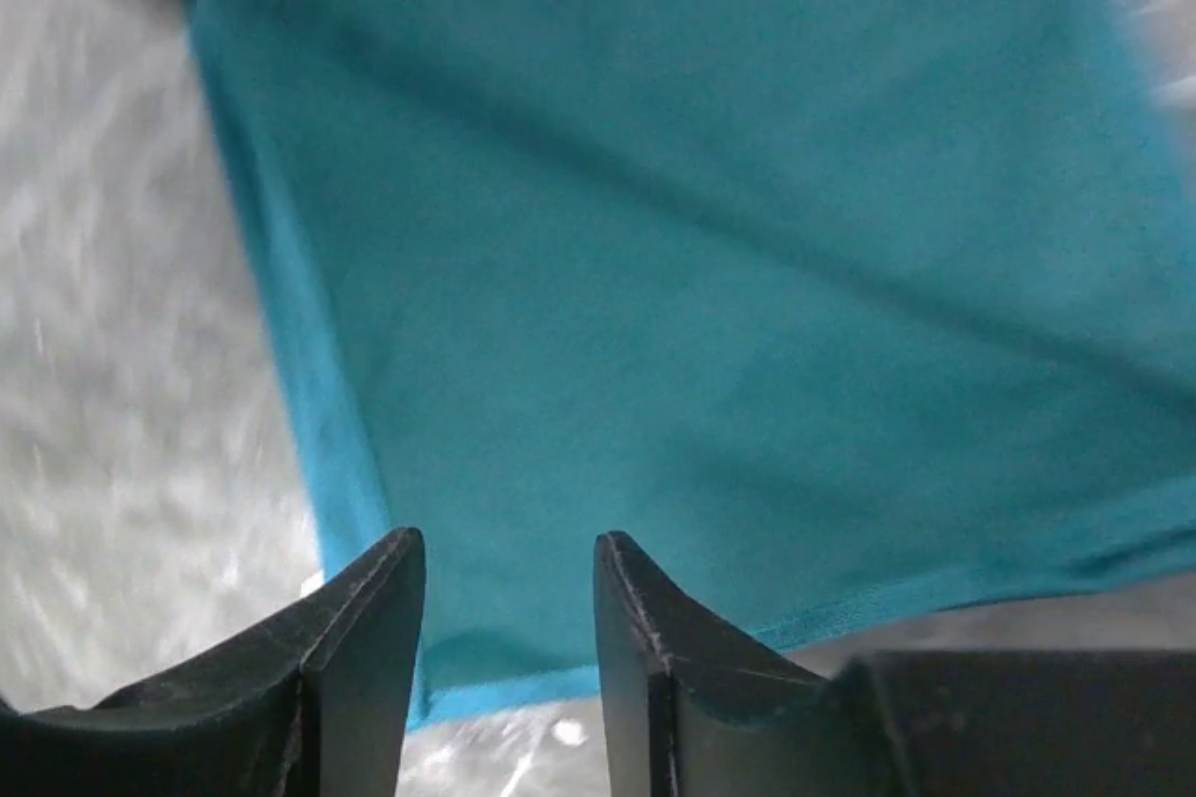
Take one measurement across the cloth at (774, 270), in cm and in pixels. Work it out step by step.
True size ~ 23.7 cm
Edges: (282, 369), (1188, 187)
Size in the image = sqrt((1188 - 282)**2 + (369 - 187)**2) = 924 px
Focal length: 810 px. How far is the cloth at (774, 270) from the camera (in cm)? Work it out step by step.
Depth = focal length * true size / size in the image = 810 * 23.7 / 924 = 20.8 cm
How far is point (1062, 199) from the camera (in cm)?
18.4
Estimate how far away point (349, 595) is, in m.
0.107
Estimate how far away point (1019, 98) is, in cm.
18.8
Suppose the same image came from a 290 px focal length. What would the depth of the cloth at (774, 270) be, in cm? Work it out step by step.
Depth = focal length * true size / size in the image = 290 * 23.7 / 924 = 7.4 cm
